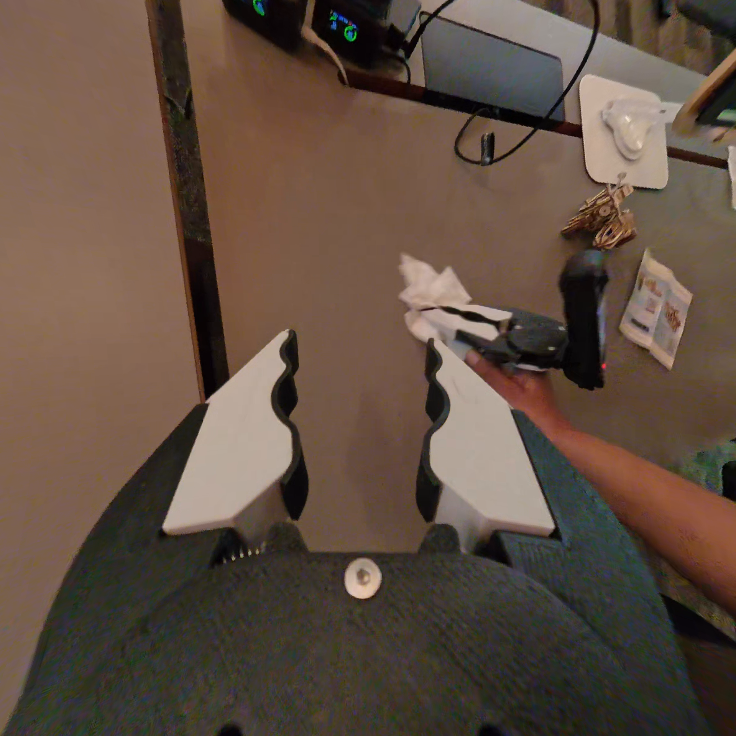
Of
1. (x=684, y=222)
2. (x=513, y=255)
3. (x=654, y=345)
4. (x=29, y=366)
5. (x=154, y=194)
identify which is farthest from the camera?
(x=684, y=222)

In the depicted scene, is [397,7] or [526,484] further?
[397,7]

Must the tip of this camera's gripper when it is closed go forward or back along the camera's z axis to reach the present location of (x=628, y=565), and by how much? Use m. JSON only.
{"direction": "back", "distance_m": 0.097}

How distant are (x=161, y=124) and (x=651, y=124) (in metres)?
0.765

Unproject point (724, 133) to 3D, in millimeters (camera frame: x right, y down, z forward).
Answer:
(435, -287, 377)

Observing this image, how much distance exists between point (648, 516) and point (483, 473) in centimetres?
34.0

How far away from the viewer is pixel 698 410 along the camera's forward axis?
2.036 ft

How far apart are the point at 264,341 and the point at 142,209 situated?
14.7cm

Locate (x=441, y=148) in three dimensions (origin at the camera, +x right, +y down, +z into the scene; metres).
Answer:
(0.095, -0.286, 0.401)

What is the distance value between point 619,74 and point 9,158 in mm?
837

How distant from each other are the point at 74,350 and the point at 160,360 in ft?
0.190

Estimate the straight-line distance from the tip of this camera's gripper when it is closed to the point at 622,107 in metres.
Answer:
0.674

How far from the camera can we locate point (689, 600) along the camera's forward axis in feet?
5.366

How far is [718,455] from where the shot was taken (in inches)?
78.24

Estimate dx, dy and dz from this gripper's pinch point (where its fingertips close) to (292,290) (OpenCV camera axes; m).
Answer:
(-0.082, -0.069, 0.180)

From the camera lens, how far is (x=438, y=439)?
8.1 cm

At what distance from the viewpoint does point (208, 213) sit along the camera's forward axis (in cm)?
30.3

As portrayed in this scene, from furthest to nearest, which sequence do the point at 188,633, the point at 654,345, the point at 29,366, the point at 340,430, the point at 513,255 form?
the point at 654,345, the point at 513,255, the point at 340,430, the point at 29,366, the point at 188,633

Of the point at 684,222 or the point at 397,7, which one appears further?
the point at 684,222

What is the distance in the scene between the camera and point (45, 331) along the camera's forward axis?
9.33 inches

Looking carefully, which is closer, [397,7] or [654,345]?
[397,7]

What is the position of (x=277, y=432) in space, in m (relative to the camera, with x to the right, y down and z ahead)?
(-0.024, 0.017, 0.083)

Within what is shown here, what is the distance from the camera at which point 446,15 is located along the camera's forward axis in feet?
1.321

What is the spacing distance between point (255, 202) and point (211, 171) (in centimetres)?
4.6

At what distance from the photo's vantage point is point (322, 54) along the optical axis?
344 mm

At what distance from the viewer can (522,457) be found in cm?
7.6

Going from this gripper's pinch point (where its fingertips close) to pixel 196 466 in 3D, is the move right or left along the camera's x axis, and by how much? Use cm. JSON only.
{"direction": "left", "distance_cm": 4.1}
